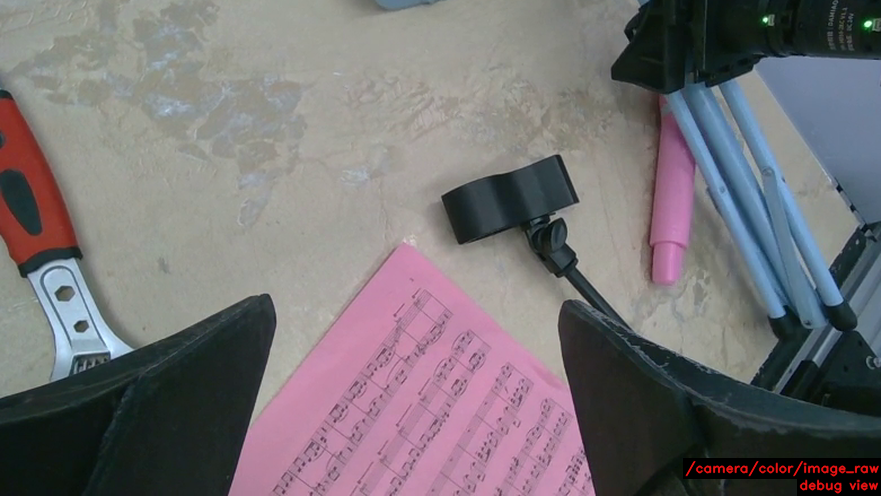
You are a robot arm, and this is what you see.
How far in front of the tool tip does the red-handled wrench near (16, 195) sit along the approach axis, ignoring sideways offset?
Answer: Approx. 4.4 in.
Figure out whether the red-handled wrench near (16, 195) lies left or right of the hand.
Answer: Left for the red-handled wrench near (16, 195).
